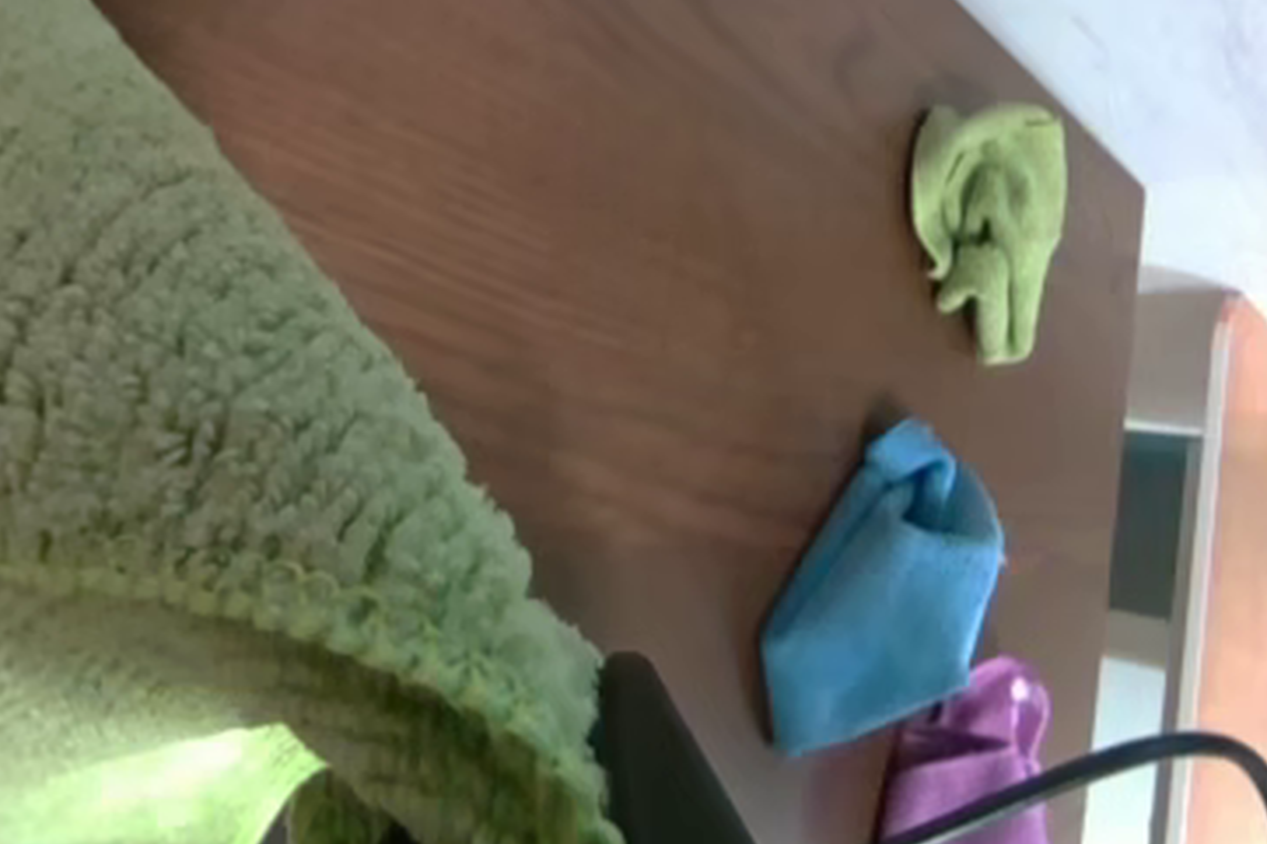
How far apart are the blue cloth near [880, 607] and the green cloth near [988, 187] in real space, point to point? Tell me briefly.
They're about 10.4 inches apart.
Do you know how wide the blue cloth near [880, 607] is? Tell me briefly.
It measures about 3.7 inches.
